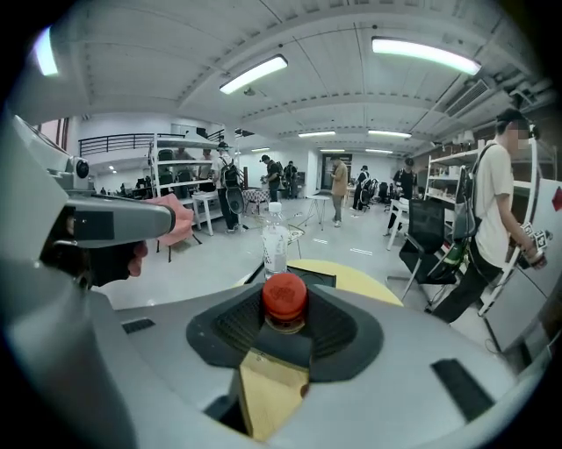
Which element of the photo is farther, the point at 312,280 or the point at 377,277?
the point at 377,277

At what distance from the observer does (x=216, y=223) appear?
2934 mm

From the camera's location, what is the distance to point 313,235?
249.3cm

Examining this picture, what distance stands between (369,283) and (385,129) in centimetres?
512.0

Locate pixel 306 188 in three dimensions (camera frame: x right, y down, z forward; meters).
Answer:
(0.957, -1.395, 5.825)

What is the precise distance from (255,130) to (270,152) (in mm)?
1837

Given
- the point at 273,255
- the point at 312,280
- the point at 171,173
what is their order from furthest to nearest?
the point at 171,173, the point at 312,280, the point at 273,255

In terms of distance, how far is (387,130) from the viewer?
124.39 inches

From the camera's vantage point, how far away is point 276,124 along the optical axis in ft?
13.189

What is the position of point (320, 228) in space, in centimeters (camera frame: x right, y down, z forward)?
(79.0, 18.8, 282.1)

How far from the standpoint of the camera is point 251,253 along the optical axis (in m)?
1.880

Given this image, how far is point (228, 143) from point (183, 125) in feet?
25.182

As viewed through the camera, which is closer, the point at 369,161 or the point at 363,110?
the point at 363,110

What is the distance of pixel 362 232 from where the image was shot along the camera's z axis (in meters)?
2.578

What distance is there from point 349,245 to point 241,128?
4595mm

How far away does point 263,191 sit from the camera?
3.691m

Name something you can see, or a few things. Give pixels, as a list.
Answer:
- red cap (285, 297)

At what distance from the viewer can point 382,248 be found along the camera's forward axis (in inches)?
76.45
